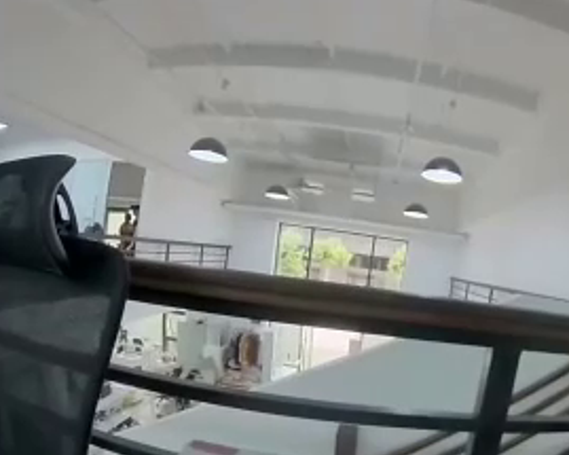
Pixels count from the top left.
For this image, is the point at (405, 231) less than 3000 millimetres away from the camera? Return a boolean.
False
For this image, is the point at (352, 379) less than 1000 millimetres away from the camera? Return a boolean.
False
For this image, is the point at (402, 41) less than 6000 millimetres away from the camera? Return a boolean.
True
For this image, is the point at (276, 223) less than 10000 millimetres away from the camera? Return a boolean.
True
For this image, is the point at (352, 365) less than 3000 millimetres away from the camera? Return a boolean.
True
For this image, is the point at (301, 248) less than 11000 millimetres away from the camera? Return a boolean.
True
